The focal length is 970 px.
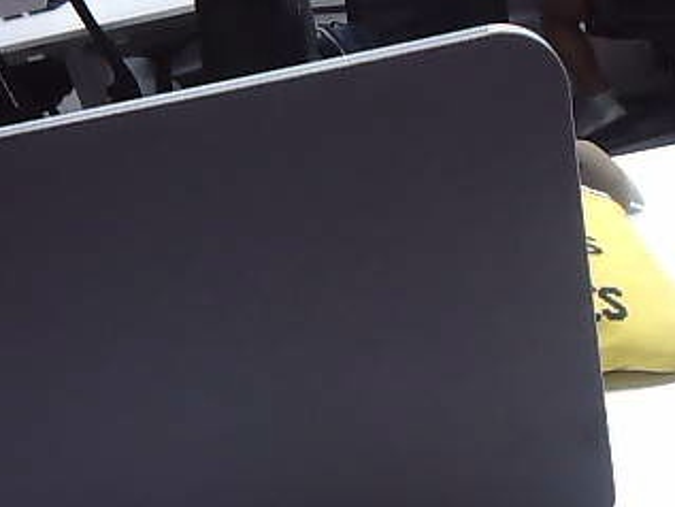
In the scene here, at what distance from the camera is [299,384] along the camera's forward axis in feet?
1.819

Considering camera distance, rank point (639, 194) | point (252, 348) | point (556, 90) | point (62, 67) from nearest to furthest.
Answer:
1. point (556, 90)
2. point (252, 348)
3. point (639, 194)
4. point (62, 67)

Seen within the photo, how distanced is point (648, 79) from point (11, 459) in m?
3.506

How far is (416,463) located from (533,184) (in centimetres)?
18.3

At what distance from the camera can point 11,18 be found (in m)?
3.542

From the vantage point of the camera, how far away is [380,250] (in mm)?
523

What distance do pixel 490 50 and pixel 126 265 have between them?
223 mm

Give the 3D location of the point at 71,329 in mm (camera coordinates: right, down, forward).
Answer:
(-148, 43, 548)

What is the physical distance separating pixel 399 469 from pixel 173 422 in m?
0.137

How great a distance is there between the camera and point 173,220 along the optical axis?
52.1 centimetres

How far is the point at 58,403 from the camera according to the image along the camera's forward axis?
566 millimetres

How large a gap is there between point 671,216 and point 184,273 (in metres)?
0.700

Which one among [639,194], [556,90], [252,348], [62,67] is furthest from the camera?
[62,67]

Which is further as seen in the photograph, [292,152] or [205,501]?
[205,501]

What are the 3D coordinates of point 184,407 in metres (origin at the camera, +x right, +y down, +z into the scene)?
(-0.089, 0.090, 0.564)

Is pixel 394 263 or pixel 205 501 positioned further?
pixel 205 501

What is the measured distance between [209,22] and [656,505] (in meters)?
2.201

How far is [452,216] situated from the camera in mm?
514

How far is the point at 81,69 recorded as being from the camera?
355.7 cm

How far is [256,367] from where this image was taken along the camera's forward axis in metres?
0.551

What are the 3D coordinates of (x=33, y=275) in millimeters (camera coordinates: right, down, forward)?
(-165, 13, 536)

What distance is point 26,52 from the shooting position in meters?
3.521

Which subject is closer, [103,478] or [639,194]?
[103,478]
